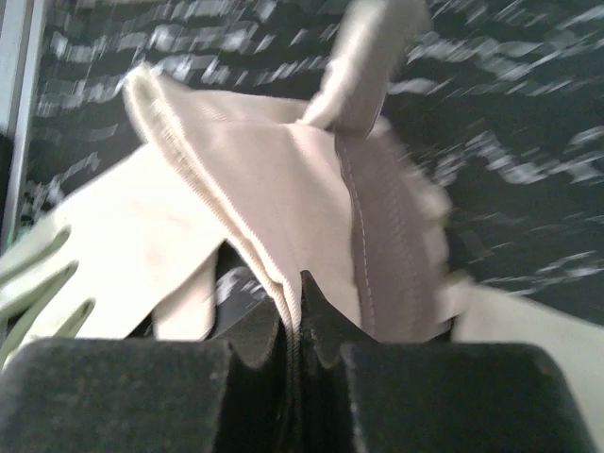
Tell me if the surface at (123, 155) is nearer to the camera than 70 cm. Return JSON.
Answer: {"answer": true}
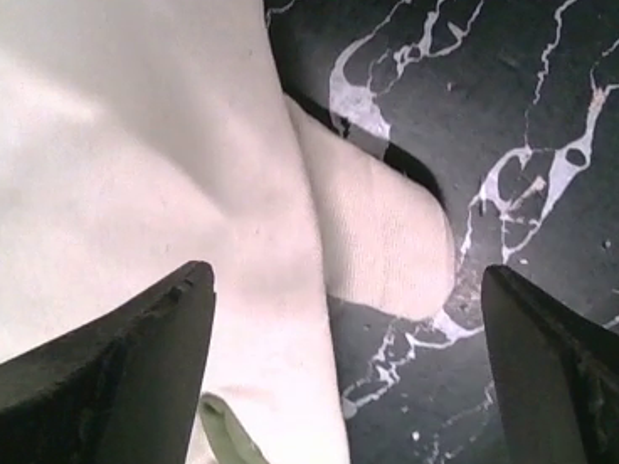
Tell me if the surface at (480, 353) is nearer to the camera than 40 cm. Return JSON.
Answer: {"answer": true}
